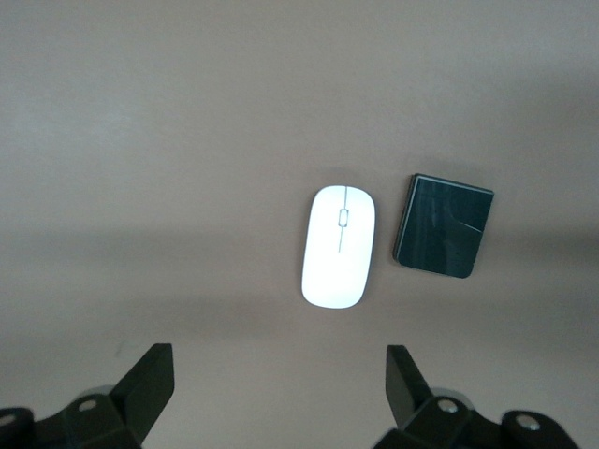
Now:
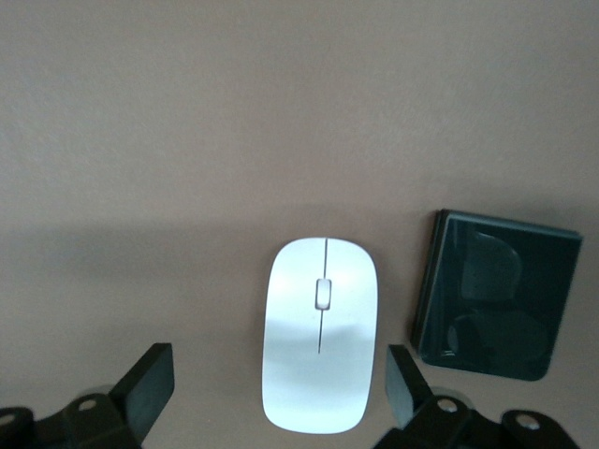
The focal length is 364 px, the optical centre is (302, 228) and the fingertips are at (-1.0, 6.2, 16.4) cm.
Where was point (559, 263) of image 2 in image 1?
[480, 207]
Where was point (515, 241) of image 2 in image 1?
[456, 194]
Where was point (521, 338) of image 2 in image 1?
[457, 251]
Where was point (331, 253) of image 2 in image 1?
[349, 195]
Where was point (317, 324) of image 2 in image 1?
[339, 235]
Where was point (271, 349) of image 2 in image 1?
[311, 250]
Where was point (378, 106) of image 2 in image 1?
[380, 110]
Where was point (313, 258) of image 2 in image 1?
[338, 197]
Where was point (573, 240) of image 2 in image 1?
[489, 195]
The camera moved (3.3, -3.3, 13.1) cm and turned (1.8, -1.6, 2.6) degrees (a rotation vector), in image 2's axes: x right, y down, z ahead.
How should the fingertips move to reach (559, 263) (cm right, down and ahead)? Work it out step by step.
Same point in image 1: (480, 207)
Lens distortion: small
Corrected for the turn = (480, 207) rotated by (-1.8, 1.6, -2.6) degrees = (492, 210)
Parallax in x = 492 − 559 = -67 px
Pixels from centre = 492 − 302 = 190 px
Depth = (focal length × move right − pixels from centre × move ahead) ÷ parallax = (364 × 3.3 − 190 × 13.1) ÷ (-67) = (1201.2 − 2489) ÷ (-67) = -1287.8 ÷ (-67) = 19.2 cm
Right of the camera ≈ 13.7 cm
Down from the camera ≈ 1.9 cm
Offset = (right, down, depth) − fingertips = (13.7, 1.9, 19.2) − (-1.0, 6.2, 16.4) = (14.7, -4.3, 2.8) cm
Between the fingers? no
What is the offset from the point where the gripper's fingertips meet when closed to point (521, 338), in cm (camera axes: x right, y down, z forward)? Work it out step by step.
Same point in image 1: (457, 251)
Lens distortion: small
Corrected for the turn = (457, 251) rotated by (-1.8, 1.6, -2.6) degrees = (471, 255)
Parallax in y = 255 − 338 = -83 px
Pixels from centre = 255 − 228 = 27 px
Depth = (focal length × move down − pixels from centre × move ahead) ÷ parallax = (364 × (-3.3) − 27 × 13.1) ÷ (-83) = (-1201.2 − 353.7) ÷ (-83) = -1554.9 ÷ (-83) = 18.7 cm
Right of the camera ≈ 11.4 cm
Down from the camera ≈ 5.7 cm
Offset = (right, down, depth) − fingertips = (11.4, 5.7, 18.7) − (-1.0, 6.2, 16.4) = (12.4, -0.5, 2.3) cm
Between the fingers? no
